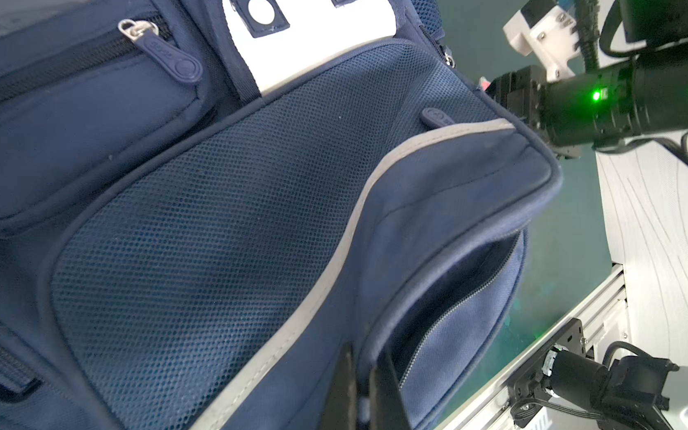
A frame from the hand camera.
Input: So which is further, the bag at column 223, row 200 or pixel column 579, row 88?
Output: The farther one is pixel column 579, row 88.
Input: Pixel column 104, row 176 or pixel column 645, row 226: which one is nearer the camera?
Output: Pixel column 104, row 176, it seems.
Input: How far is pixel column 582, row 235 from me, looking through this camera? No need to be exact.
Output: 48 cm from the camera.
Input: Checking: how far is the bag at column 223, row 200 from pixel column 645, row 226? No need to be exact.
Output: My estimate is 75 cm.
